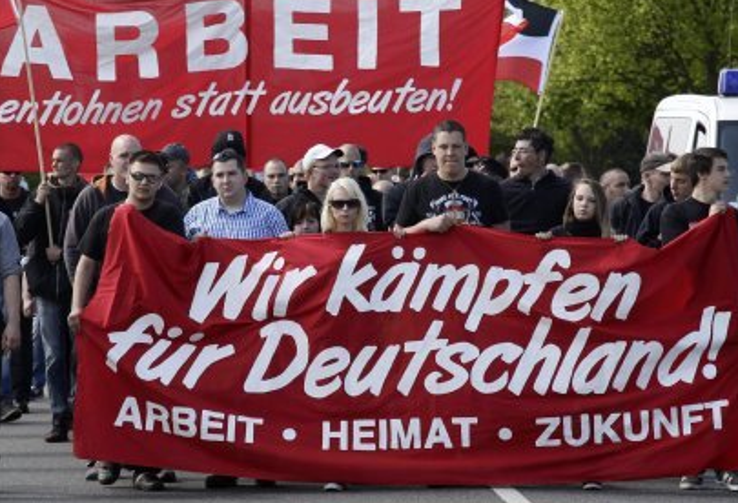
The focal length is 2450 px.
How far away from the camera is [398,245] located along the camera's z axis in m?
13.1

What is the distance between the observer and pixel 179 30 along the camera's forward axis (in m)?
17.7

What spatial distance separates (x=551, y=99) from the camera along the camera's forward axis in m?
57.3

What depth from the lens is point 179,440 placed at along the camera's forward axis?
41.7 feet

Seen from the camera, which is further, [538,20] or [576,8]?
[576,8]

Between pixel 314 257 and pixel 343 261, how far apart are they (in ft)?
0.51

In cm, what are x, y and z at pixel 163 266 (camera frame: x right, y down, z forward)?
(-108, 8, 1290)

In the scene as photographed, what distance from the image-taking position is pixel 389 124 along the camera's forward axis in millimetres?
17647

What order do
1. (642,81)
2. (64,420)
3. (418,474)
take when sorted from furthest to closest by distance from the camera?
(642,81), (64,420), (418,474)

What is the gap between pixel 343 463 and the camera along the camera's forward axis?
499 inches

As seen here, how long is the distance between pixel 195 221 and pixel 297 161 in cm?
435

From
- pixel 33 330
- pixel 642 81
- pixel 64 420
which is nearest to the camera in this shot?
pixel 64 420

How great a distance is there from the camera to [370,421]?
12.8 meters

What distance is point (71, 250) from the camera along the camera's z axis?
595 inches

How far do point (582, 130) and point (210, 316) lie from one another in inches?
2280

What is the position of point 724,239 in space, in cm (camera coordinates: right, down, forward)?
(187, -6, 1294)

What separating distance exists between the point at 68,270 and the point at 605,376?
3.87m

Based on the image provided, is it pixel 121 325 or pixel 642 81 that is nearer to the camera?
pixel 121 325

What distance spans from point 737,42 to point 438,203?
3956cm

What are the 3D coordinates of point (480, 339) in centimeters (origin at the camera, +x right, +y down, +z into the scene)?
(59, 47, 1295)

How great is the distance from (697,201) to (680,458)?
1.46 meters

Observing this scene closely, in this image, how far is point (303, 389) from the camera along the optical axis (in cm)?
1282

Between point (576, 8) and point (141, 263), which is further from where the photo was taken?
point (576, 8)
